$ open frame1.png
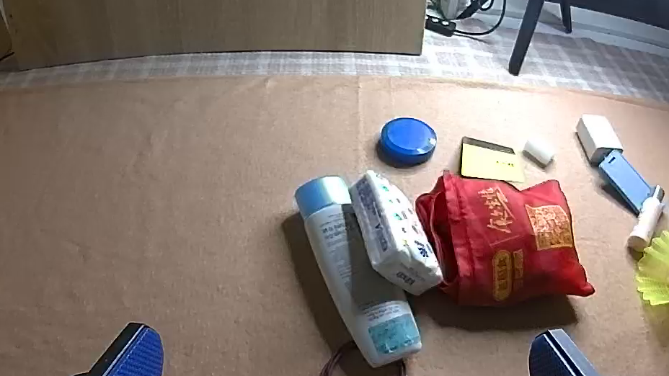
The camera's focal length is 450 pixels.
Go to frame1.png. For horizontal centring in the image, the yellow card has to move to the left.
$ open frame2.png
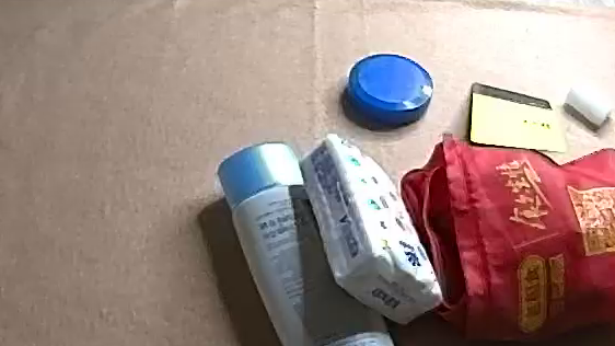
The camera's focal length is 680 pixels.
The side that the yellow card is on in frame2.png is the right.
